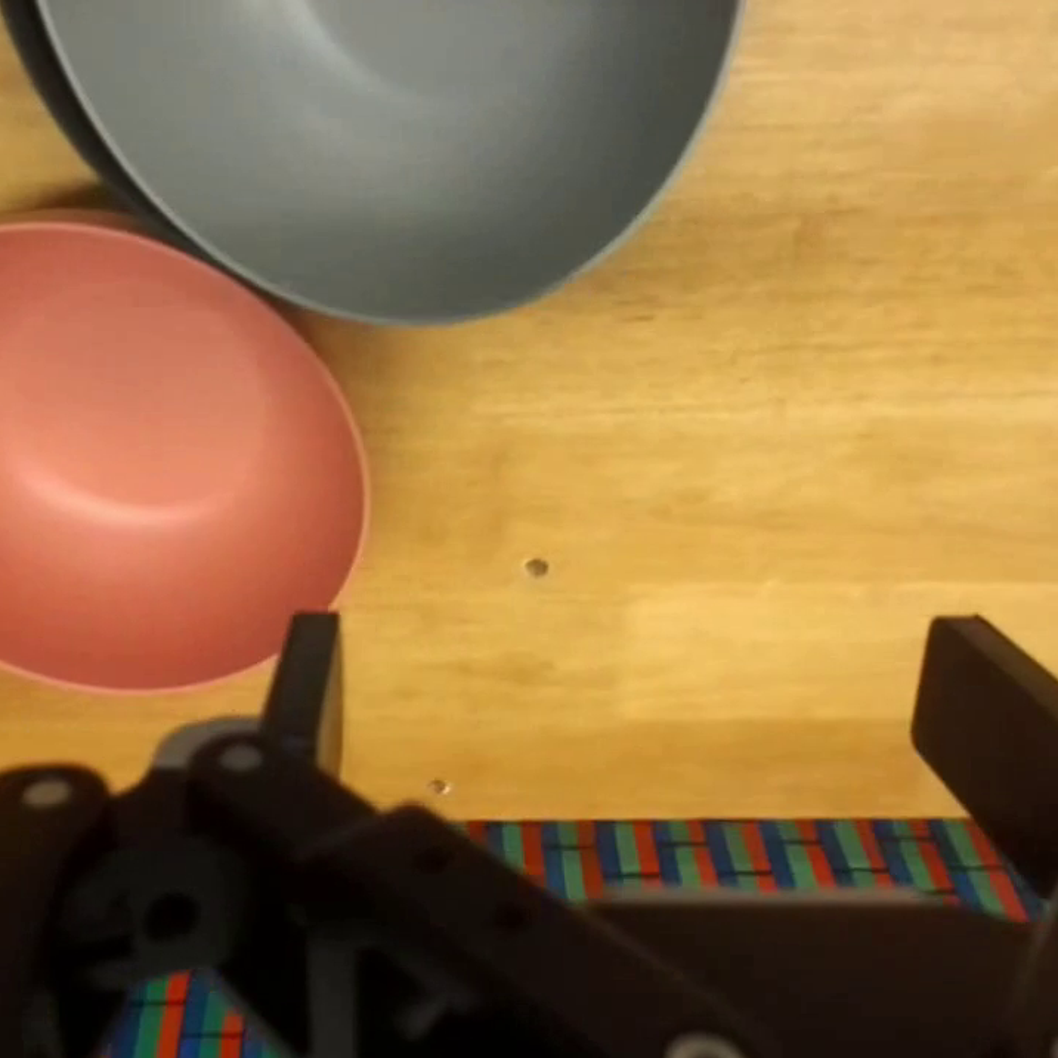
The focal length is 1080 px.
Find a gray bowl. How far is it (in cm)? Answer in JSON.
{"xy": [399, 152], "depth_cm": 32.4}
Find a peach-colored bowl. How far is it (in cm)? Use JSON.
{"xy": [90, 448], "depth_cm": 39.9}
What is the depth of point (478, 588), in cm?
44.5
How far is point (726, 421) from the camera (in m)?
0.40
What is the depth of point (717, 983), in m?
0.08
